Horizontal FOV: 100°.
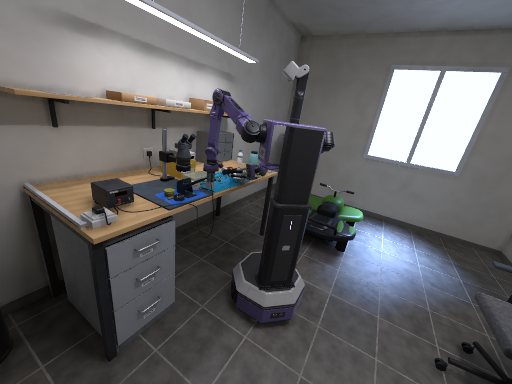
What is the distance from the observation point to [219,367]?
3.747 feet

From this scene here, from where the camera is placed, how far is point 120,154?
1.539m

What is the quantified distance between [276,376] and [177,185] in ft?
3.892

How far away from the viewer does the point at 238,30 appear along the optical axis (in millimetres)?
2175

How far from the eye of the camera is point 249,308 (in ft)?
4.525

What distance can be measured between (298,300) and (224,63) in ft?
7.254

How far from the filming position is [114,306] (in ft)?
3.357

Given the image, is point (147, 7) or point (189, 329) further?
point (189, 329)

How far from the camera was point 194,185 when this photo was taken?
1373 millimetres

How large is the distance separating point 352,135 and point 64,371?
374.0 cm

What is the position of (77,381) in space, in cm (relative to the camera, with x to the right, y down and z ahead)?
(-83.6, 88.8, 100.8)

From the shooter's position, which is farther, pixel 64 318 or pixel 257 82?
pixel 257 82

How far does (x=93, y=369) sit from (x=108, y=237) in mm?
742

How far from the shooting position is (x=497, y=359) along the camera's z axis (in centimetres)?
140.5

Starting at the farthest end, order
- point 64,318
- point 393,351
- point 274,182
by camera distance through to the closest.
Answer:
point 274,182 → point 393,351 → point 64,318

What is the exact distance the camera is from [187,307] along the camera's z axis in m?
1.451

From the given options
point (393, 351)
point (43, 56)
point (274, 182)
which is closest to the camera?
point (43, 56)

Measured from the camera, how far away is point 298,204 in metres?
1.215

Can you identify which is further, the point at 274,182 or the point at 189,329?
the point at 274,182

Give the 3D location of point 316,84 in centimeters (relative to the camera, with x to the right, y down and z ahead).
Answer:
(95.8, -170.2, 340.5)

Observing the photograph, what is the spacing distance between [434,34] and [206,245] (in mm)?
3634

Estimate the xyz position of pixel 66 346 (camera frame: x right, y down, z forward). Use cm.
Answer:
(-100.1, 81.6, 113.6)

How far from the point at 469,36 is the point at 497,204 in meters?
2.024
